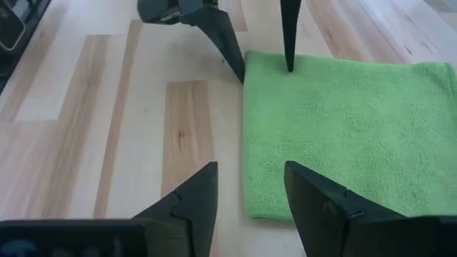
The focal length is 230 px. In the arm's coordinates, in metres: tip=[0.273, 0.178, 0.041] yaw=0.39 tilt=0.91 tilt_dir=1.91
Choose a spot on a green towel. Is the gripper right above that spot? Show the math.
Green towel: pixel (353, 118)
Going straight down, the gripper lands at: (238, 201)
Offset right in the picture ~ 0.102 m
Offset up in the picture ~ 0.072 m
Picture right, in the arm's axes = (cos(yaw), sin(yaw)) = (cos(0.39), sin(0.39)) = (0.925, 0.380)
Picture up, in the arm's axes = (-sin(yaw), cos(yaw)) = (-0.380, 0.925)
Move = offset right * picture right + offset up * picture up = 0.102 * (0.925, 0.380) + 0.072 * (-0.380, 0.925) = (0.067, 0.105) m
Target = tip + move = (0.273, 0.178) + (0.067, 0.105) = (0.340, 0.283) m
Length of the move = sqrt(0.067**2 + 0.105**2) = 0.125 m
Lined up (within 0.02 m)? 0.125 >= 0.02, so no
